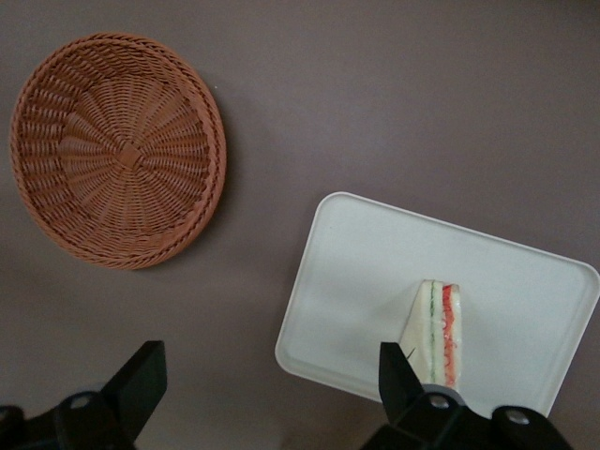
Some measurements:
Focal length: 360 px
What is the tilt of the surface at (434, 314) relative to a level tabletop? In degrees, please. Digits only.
38
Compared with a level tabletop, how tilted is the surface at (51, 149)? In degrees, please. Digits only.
53
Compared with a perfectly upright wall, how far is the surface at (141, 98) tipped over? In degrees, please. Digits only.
86
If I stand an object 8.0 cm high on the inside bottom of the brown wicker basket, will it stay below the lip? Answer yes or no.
no
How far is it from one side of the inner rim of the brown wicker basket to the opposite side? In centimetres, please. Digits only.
27.2
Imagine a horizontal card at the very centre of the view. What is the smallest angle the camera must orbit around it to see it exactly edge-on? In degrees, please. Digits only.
82
